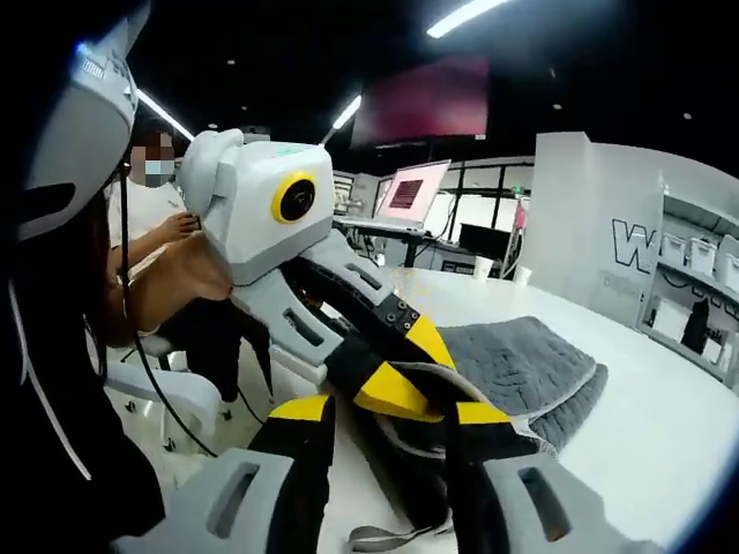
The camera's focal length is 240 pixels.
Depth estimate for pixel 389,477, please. Close to 10.8 cm.
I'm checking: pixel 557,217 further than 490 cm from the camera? no
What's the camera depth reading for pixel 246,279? Estimated at 11.4 cm.
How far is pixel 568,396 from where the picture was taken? About 16.3 cm from the camera.
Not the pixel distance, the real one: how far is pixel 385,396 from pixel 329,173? Estimated: 11.6 cm.
